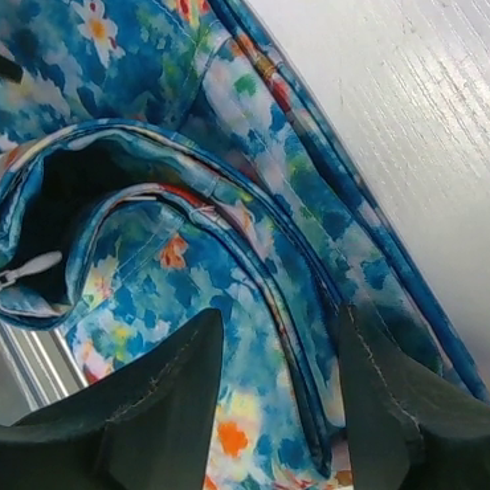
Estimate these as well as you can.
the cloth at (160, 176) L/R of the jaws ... Left.
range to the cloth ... 173 millimetres.
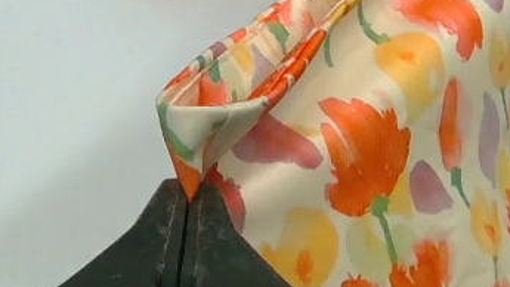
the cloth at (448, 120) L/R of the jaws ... Right.
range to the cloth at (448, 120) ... 222 millimetres.
